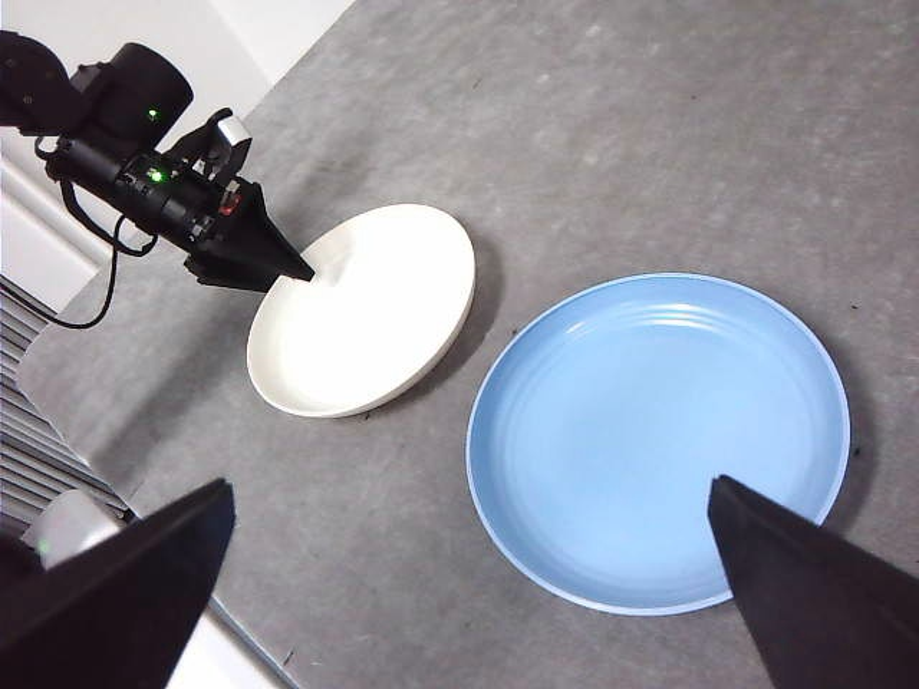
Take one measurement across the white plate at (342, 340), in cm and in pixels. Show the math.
Physical size ≈ 19.5 cm
Edge pixels: (273, 404), (455, 221)
Size in the image = √((455 - 273)² + (404 - 221)²) = 258 px
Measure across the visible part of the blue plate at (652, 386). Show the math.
Physical size ≈ 19.5 cm
Edge pixels: (510, 559), (799, 320)
Size in the image = √((799 - 510)² + (559 - 320)²) = 375 px
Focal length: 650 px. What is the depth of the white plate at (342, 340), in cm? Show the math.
Distance = focal length × physical size / size in the image = 650 × 19.5 / 258 = 49.1 cm
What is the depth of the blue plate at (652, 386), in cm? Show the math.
Distance = focal length × physical size / size in the image = 650 × 19.5 / 375 = 33.8 cm
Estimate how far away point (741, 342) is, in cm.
36.4
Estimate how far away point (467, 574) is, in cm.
36.6
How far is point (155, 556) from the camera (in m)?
0.096
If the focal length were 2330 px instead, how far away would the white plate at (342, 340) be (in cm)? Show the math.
Distance = focal length × physical size / size in the image = 2330 × 19.5 / 258 = 176.1 cm
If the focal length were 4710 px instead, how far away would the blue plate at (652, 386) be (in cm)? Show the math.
Distance = focal length × physical size / size in the image = 4710 × 19.5 / 375 = 244.9 cm
